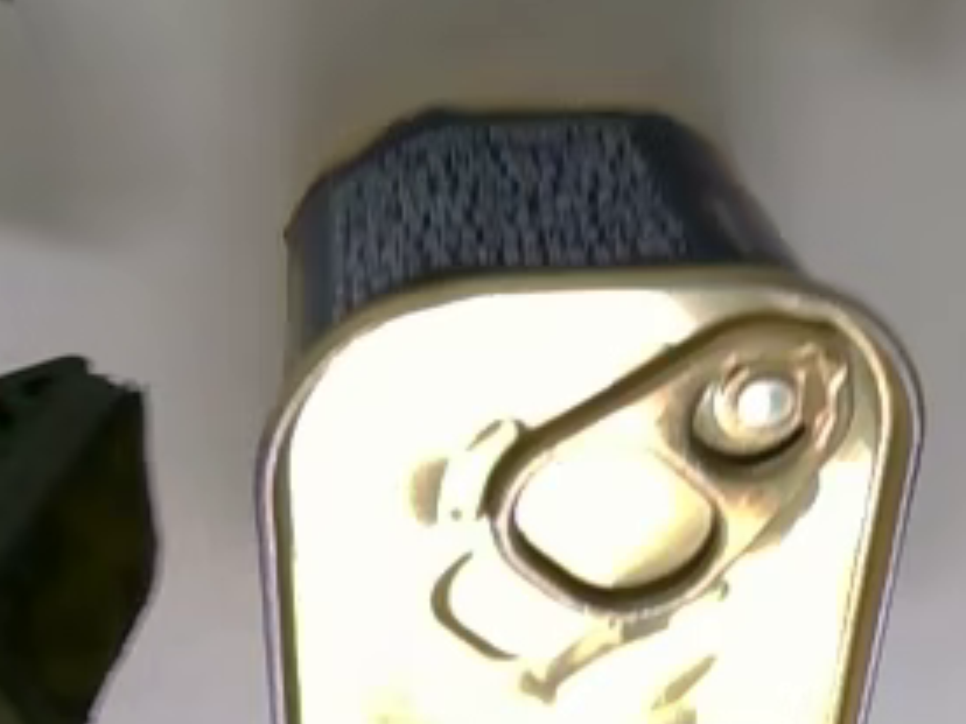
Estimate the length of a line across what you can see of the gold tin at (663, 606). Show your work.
Real size ≈ 5.2 cm
Edges: (267, 606), (883, 606)
Size in pixels = 883 − 267 = 616 px
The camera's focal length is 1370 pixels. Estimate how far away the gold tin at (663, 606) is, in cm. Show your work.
Depth = focal length × real size / size in pixels = 1370 × 5.2 / 616 = 11.6 cm
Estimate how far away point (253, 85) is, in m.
0.14
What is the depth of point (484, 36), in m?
0.14
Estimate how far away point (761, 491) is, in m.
0.11
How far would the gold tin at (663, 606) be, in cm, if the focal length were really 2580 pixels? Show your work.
Depth = focal length × real size / size in pixels = 2580 × 5.2 / 616 = 21.8 cm
